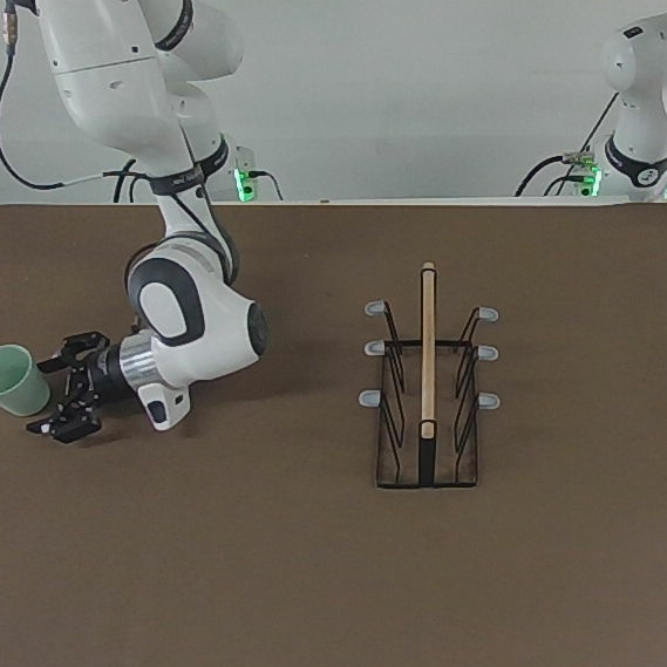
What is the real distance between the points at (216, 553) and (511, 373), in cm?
47.1
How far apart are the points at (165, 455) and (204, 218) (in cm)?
31.9
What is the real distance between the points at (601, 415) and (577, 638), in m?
0.308
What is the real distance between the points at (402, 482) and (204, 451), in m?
0.270
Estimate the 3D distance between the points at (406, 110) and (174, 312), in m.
1.153
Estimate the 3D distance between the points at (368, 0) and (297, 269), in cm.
77.2
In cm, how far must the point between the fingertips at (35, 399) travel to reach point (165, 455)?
19.9
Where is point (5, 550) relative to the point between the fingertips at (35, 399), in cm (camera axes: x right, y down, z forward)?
1.5, 17.8, -9.7
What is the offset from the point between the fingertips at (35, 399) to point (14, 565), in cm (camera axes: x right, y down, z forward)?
3.1, 19.4, -10.5
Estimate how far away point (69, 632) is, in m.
0.831
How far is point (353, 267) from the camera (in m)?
1.166
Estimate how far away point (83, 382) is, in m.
0.950
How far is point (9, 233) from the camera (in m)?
1.189
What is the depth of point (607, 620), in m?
0.850
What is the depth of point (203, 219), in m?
0.935
